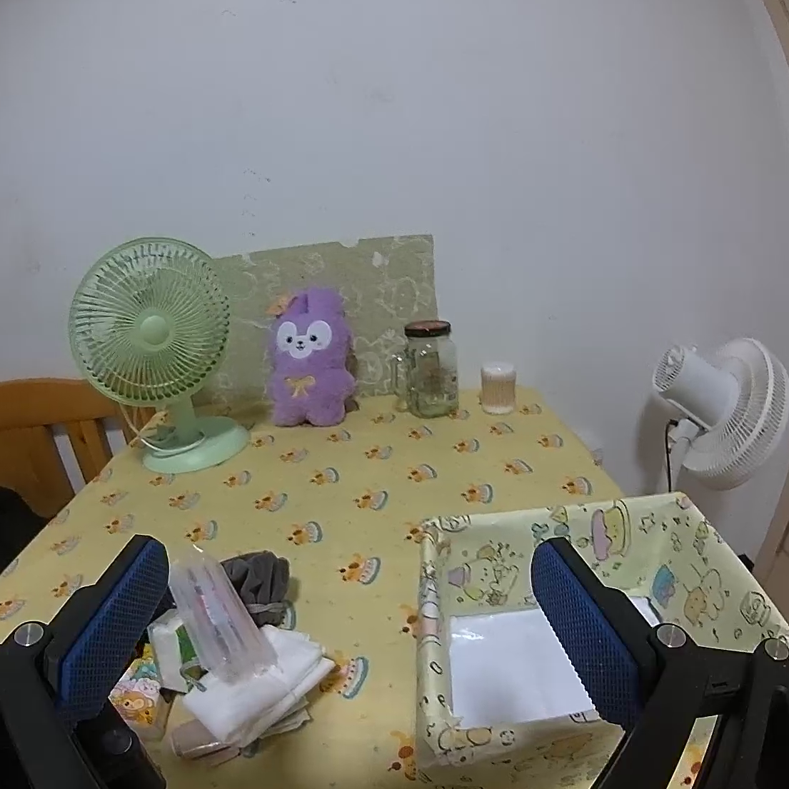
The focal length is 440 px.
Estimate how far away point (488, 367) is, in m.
0.653
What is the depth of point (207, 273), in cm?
50.7
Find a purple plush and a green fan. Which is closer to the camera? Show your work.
Purple plush: at (310, 385), depth ≈ 67.1 cm
Green fan: at (151, 305), depth ≈ 47.8 cm
Comparison: 47.8 < 67.1
Closer: green fan
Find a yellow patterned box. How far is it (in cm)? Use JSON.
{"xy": [655, 547], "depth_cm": 25.3}
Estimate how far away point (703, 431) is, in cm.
59.9
